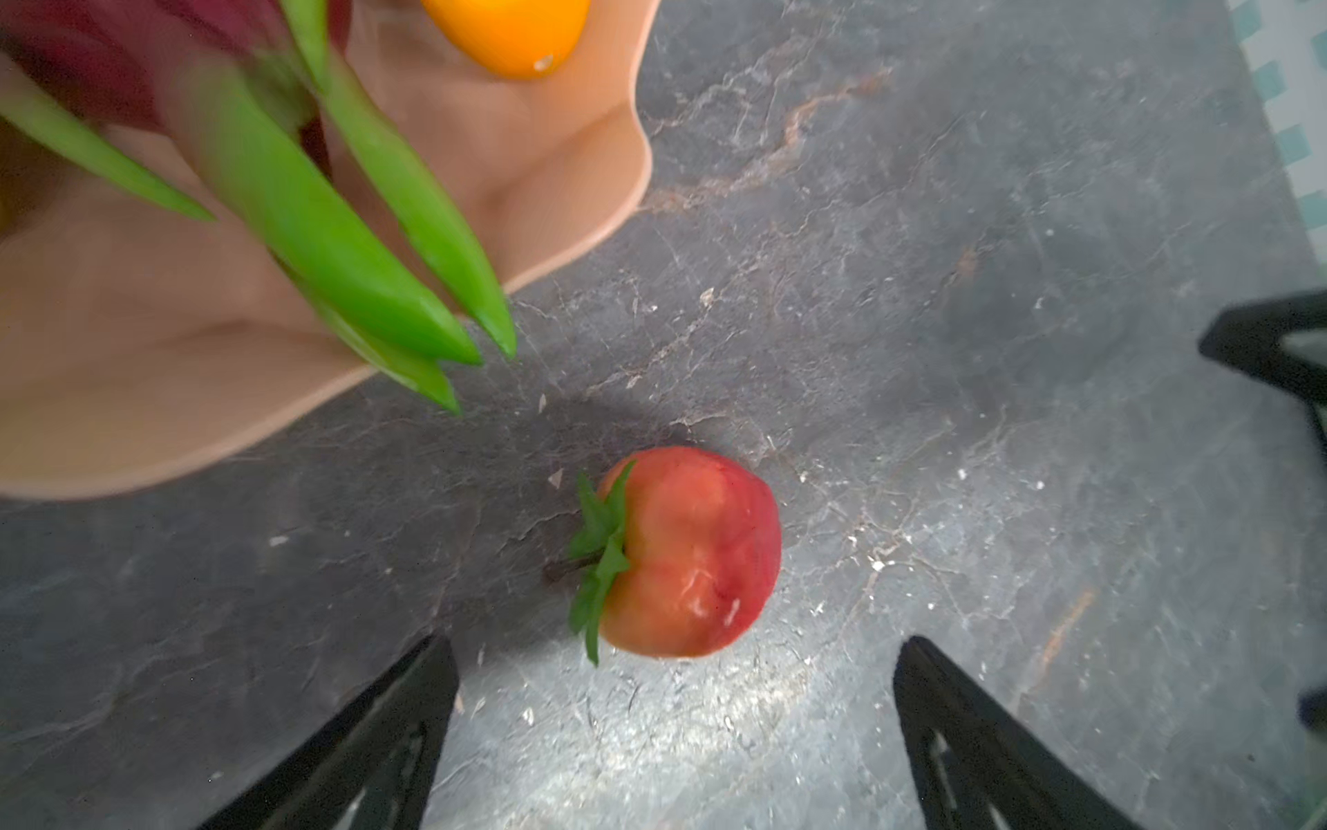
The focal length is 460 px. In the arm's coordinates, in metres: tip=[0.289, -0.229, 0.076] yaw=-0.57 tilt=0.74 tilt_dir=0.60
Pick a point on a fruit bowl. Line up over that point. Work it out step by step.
Fruit bowl: at (168, 353)
Where the gripper would land: (630, 637)
Error right in the picture ≈ -0.100 m
Error up in the picture ≈ 0.059 m
Picture right, in the arm's axes = (cos(yaw), sin(yaw)) = (cos(-0.57), sin(-0.57)) = (0.842, -0.540)
Picture up, in the arm's axes = (-sin(yaw), cos(yaw)) = (0.540, 0.842)
Move = error right · picture right + error up · picture up = -0.100 · (0.842, -0.540) + 0.059 · (0.540, 0.842) = (-0.052, 0.104) m
Goal = tip + move = (0.289, -0.229) + (-0.052, 0.104) = (0.237, -0.125) m
Length of the move = √((-0.052)² + 0.104²) = 0.116 m
Lined up before the move (within 0.02 m)? 0.116 ≥ 0.02, so no
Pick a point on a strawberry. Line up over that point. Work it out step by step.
Strawberry: at (684, 534)
Where the gripper would land: (630, 637)
Error right in the picture ≈ 0.011 m
Error up in the picture ≈ 0.024 m
Picture right, in the arm's axes = (cos(yaw), sin(yaw)) = (cos(-0.57), sin(-0.57)) = (0.842, -0.540)
Picture up, in the arm's axes = (-sin(yaw), cos(yaw)) = (0.540, 0.842)
Move = error right · picture right + error up · picture up = 0.011 · (0.842, -0.540) + 0.024 · (0.540, 0.842) = (0.022, 0.014) m
Goal = tip + move = (0.289, -0.229) + (0.022, 0.014) = (0.311, -0.215) m
Length of the move = √(0.022² + 0.014²) = 0.026 m
Lined up before the move (within 0.02 m)? 0.026 ≥ 0.02, so no
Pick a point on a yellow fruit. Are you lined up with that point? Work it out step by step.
Yellow fruit: at (518, 36)
Where the gripper would land: (630, 637)
Error right in the picture ≈ -0.036 m
Error up in the picture ≈ 0.138 m
Picture right, in the arm's axes = (cos(yaw), sin(yaw)) = (cos(-0.57), sin(-0.57)) = (0.842, -0.540)
Picture up, in the arm's axes = (-sin(yaw), cos(yaw)) = (0.540, 0.842)
Move = error right · picture right + error up · picture up = -0.036 · (0.842, -0.540) + 0.138 · (0.540, 0.842) = (0.044, 0.136) m
Goal = tip + move = (0.289, -0.229) + (0.044, 0.136) = (0.333, -0.093) m
Length of the move = √(0.044² + 0.136²) = 0.143 m
Lined up (within 0.02 m)? 0.143 ≥ 0.02, so no
